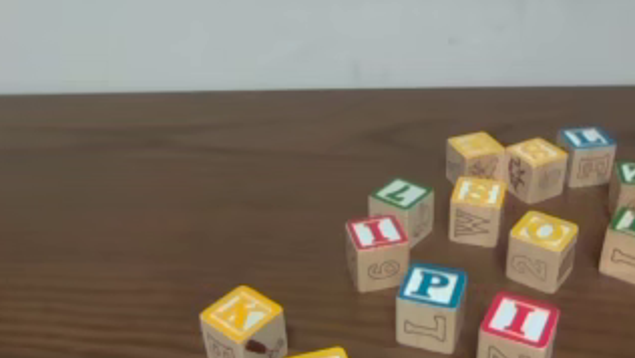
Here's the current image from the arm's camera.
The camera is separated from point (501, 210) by 0.38 m.
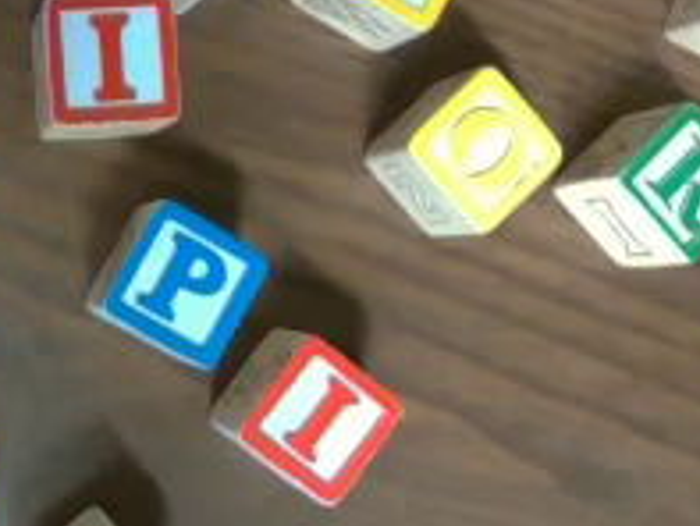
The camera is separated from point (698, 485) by 0.35 m.
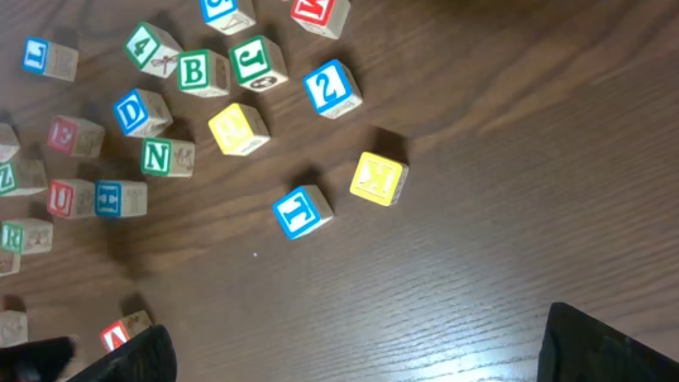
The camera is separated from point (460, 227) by 0.29 m.
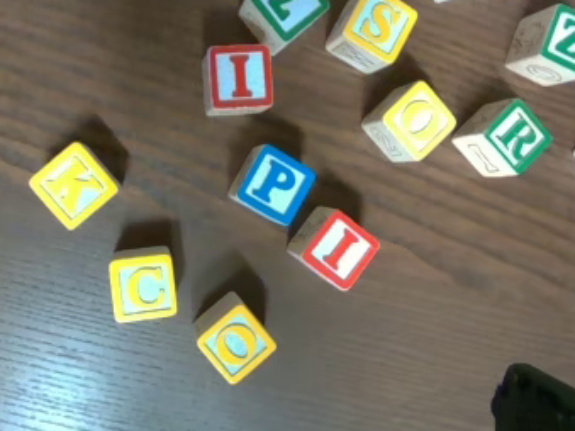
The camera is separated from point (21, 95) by 0.26 m.
